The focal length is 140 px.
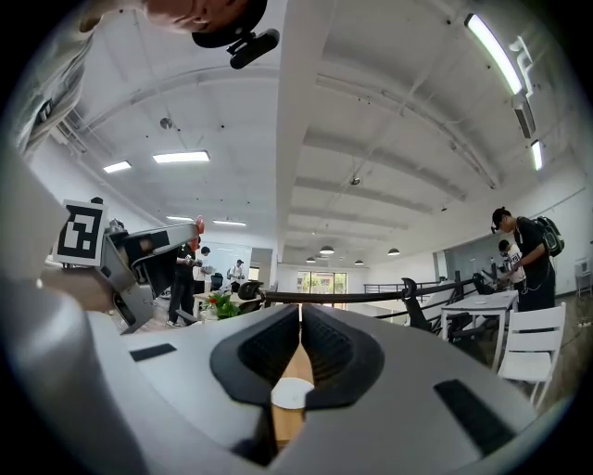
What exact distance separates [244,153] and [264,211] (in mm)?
2869

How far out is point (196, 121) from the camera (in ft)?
6.408

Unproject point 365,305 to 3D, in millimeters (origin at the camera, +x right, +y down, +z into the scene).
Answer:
(3858, 4005, 7160)

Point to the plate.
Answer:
[290,395]

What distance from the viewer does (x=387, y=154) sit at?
250.4cm

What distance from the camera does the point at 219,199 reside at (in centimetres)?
481.4

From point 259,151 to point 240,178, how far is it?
1.229m

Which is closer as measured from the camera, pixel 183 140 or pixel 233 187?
pixel 183 140

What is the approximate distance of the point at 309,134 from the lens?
2349 millimetres

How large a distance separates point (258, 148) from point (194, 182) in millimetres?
2736

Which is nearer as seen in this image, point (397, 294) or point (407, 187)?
point (397, 294)

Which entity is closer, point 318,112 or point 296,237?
point 318,112

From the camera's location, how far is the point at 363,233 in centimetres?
667.3

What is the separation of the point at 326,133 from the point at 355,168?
1.231 m

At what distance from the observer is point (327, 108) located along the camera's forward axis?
179.0 centimetres

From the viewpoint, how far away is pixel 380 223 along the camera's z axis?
5.469 m

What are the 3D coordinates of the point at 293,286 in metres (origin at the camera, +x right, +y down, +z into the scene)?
(-0.278, 2.636, 7.144)

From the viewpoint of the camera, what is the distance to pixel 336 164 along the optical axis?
10.135 ft
